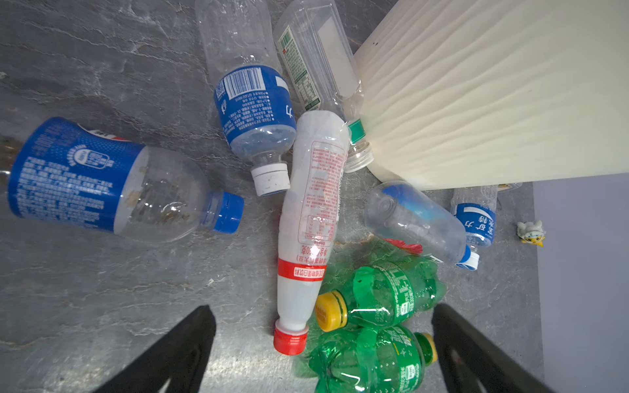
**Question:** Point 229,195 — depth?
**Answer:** It's 0.17 metres away.

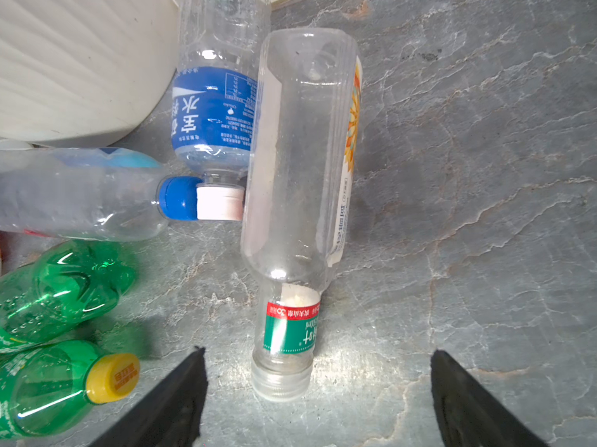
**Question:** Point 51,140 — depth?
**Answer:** It's 0.23 metres away.

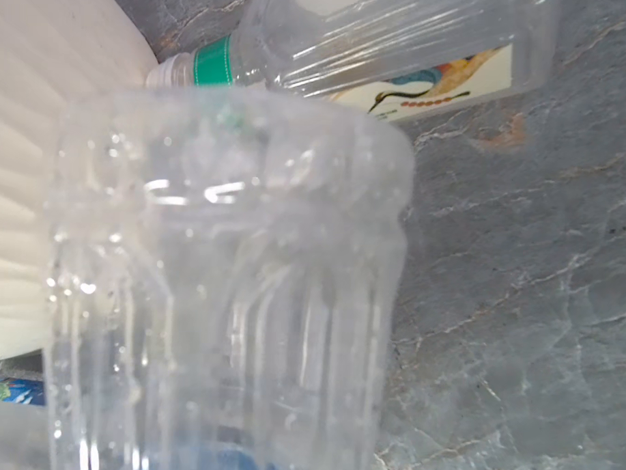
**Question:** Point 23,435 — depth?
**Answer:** It's 0.17 metres away.

